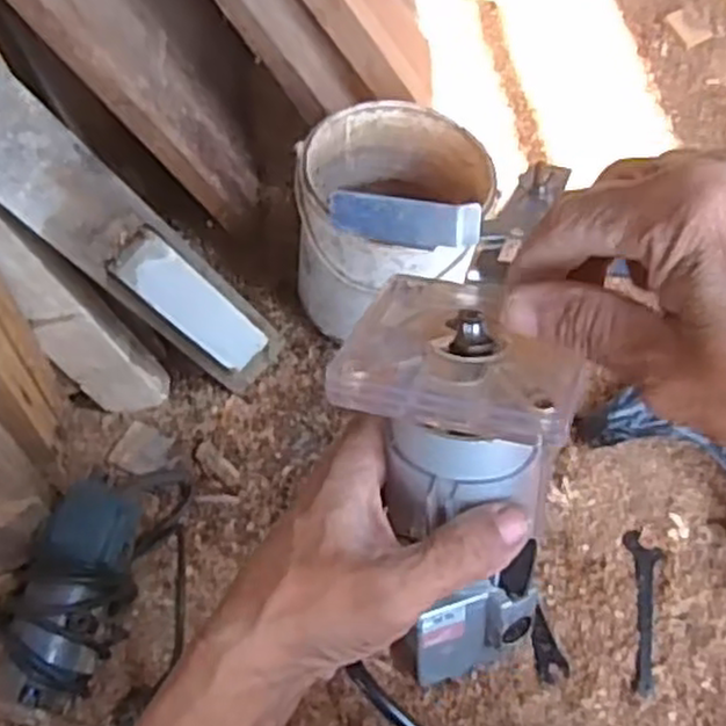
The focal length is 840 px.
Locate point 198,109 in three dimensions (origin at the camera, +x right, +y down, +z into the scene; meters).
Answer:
(-0.170, -0.263, 0.867)

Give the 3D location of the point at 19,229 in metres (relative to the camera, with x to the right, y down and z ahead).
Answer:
(-0.274, -0.107, 0.675)

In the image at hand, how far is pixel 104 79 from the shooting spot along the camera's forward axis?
71.6cm

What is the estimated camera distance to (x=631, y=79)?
108.5cm

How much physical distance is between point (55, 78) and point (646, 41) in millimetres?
753

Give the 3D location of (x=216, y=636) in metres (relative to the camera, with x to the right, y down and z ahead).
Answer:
(-0.056, 0.103, 0.324)

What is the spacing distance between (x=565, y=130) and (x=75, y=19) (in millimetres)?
621

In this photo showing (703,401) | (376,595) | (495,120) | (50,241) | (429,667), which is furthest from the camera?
(495,120)

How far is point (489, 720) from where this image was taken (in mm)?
734

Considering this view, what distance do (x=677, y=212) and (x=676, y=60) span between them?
3.217 ft

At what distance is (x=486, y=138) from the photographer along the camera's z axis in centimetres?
100.7

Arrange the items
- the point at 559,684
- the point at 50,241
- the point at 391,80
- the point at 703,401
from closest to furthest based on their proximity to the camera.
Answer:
1. the point at 703,401
2. the point at 50,241
3. the point at 559,684
4. the point at 391,80

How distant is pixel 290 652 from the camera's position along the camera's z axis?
31.7 centimetres

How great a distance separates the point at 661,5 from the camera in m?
1.135

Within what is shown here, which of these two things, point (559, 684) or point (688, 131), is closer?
point (559, 684)

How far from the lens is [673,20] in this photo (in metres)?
1.117

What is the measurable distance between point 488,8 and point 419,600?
3.231 feet

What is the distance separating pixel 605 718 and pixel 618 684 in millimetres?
31

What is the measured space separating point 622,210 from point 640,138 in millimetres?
875

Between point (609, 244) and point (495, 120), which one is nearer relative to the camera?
point (609, 244)

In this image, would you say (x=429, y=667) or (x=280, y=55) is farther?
(x=280, y=55)

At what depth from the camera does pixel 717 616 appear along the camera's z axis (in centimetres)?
77.9

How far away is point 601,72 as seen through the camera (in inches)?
42.89
